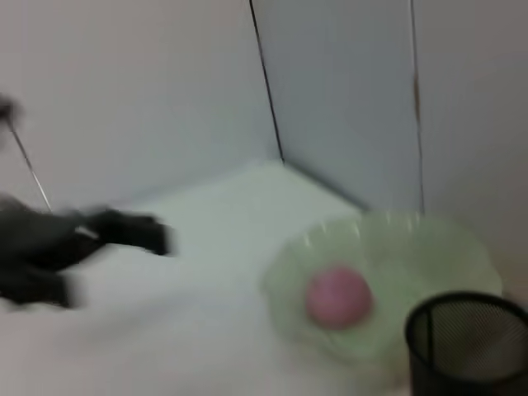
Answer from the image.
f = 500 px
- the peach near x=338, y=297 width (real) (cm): 6.3
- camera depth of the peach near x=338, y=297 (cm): 47.2
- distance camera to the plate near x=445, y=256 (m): 0.504
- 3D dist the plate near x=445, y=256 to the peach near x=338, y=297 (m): 0.122
